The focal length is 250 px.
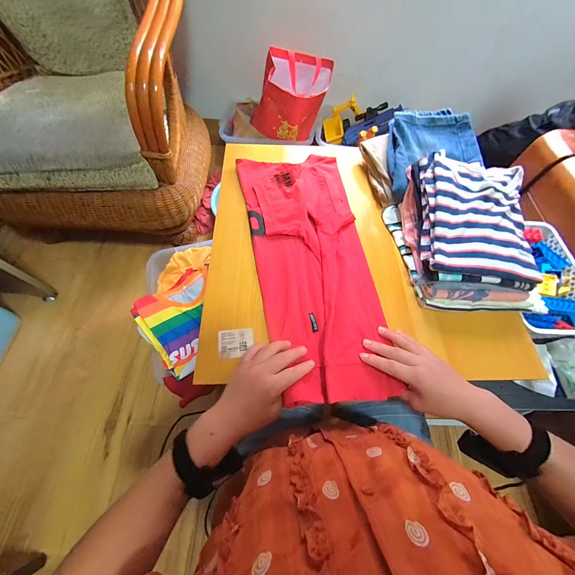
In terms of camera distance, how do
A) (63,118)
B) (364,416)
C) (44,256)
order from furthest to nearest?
(44,256), (63,118), (364,416)

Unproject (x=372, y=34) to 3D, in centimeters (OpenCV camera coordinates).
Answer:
(42.7, -126.9, 124.4)

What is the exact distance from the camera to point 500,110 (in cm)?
126.1

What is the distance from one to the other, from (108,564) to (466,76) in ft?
6.571

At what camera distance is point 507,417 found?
33.5 cm

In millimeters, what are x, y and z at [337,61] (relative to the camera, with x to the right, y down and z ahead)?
(269, -1218, 1334)

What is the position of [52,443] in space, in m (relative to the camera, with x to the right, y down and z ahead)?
(-0.706, 0.471, 0.746)

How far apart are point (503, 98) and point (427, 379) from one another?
5.295 ft

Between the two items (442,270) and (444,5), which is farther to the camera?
(444,5)

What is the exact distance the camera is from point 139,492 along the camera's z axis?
303mm

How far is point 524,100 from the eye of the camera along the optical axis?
1.167 meters

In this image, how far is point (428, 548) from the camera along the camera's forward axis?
0.182 m

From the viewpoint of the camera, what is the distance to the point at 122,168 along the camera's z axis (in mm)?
719

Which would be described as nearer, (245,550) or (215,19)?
(245,550)

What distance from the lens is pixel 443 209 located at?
459mm

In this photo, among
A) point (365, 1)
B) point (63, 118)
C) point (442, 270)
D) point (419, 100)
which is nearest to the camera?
point (442, 270)

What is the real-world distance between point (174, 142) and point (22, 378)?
92.4cm

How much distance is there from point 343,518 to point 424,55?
6.034 ft

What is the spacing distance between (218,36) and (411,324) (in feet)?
4.889

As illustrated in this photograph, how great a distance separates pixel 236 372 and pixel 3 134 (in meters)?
1.001

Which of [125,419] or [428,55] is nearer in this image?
[125,419]

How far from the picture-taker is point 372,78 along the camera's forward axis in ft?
4.579

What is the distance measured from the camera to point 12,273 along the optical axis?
0.787 meters
